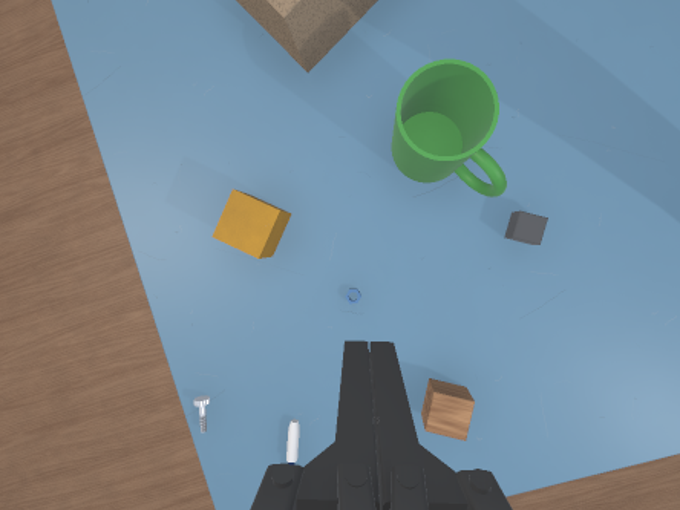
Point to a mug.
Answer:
[447,126]

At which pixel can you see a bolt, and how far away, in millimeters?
[201,406], 378 millimeters

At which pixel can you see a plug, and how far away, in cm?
[293, 441], 37.0 cm

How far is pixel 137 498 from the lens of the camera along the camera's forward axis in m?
1.224

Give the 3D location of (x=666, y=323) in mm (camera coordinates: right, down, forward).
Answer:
(285, 60, 343)

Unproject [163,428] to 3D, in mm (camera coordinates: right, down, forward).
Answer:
(-536, 522, 1206)

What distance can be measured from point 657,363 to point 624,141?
197mm

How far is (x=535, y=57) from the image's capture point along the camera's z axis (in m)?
0.344

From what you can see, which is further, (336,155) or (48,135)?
(48,135)

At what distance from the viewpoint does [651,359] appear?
34.6cm

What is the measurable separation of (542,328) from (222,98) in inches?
14.33

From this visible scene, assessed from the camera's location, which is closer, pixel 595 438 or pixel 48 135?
pixel 595 438

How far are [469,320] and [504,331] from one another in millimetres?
33

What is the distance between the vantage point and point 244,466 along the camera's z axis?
387mm

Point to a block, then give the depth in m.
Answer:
(447, 409), 0.331 m

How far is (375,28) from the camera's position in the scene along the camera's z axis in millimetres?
356

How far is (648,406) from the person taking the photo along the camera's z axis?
34.8cm

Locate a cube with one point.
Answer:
(251, 225)

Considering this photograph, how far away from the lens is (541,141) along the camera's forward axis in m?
0.346

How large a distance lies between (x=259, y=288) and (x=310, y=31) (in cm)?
22.6

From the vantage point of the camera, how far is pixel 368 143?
0.361 metres

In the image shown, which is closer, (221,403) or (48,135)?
(221,403)
